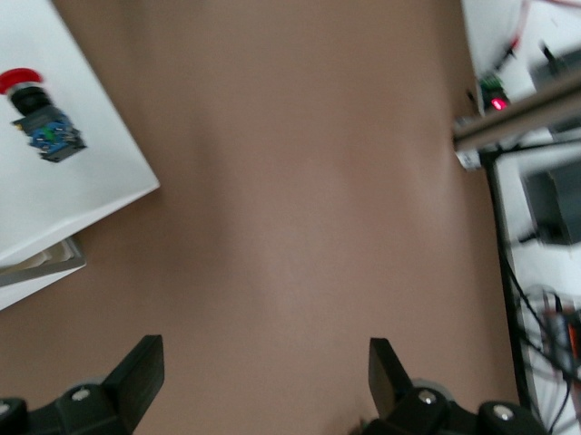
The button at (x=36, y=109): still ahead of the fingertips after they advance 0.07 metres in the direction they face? Yes
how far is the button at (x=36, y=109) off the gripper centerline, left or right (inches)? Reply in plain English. To line the gripper up with the button at (x=36, y=109), it needs to move 8.4 inches left.
